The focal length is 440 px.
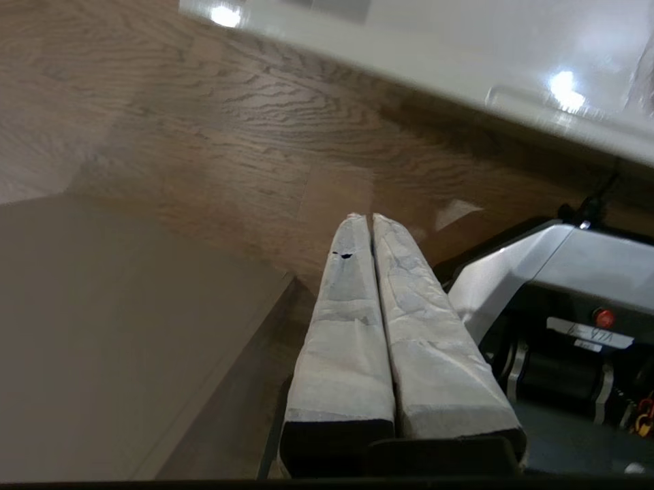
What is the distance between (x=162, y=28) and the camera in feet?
3.019

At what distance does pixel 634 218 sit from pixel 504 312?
15.53 inches

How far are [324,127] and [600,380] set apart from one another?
0.688 metres

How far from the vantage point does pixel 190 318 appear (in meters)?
0.691

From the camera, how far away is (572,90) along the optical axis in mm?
477

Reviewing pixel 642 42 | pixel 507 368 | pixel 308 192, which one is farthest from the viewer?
pixel 308 192

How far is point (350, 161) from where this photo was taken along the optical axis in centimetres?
92.7

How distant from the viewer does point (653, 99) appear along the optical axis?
46.4 centimetres

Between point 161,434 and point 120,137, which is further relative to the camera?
point 120,137

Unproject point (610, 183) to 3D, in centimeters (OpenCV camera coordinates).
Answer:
(54.8, -11.9, 85.3)

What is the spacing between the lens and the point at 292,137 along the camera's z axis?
0.932m

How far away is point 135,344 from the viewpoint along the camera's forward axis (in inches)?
23.38

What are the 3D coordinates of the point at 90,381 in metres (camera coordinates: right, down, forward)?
(-0.270, 0.156, 0.505)

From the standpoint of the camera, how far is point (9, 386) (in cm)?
46.4

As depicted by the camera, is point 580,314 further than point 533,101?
Yes

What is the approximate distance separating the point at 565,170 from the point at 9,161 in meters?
1.235

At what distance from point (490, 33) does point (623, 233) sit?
38.6cm

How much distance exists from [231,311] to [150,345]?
0.177 meters

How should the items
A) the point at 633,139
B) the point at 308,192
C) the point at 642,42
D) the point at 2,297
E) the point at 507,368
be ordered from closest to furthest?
the point at 633,139
the point at 642,42
the point at 2,297
the point at 507,368
the point at 308,192

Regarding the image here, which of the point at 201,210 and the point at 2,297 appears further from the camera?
the point at 201,210

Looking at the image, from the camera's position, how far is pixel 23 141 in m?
1.036

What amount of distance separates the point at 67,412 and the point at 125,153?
68.9 cm

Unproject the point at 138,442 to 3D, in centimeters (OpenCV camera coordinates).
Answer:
(-18.8, 19.8, 44.0)
